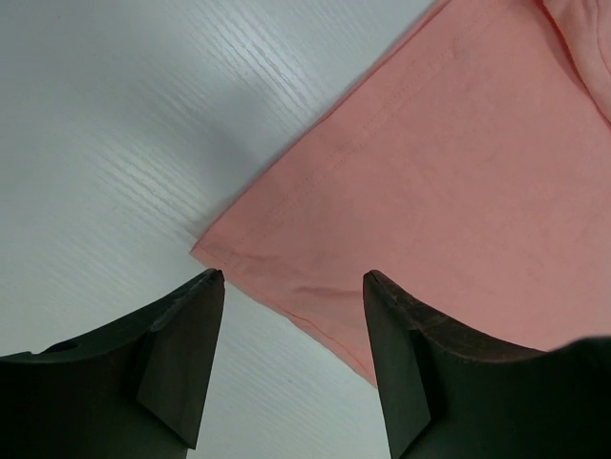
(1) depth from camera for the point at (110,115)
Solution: About 18.4 centimeters.
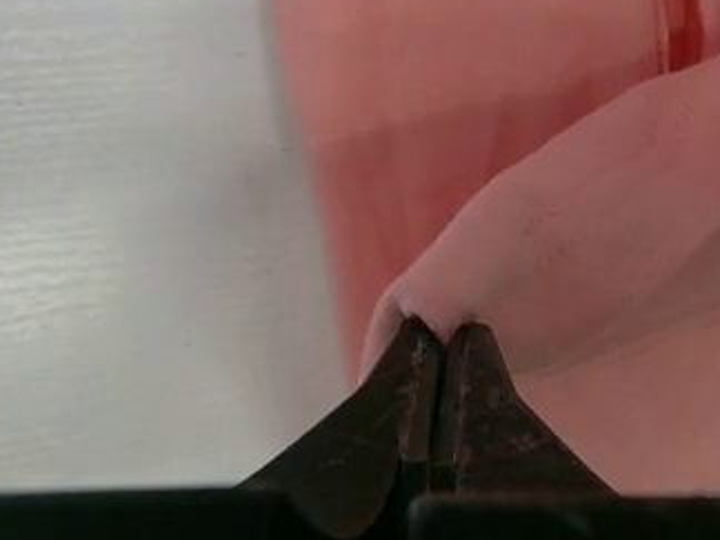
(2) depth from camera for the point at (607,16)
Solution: About 20.3 centimeters.
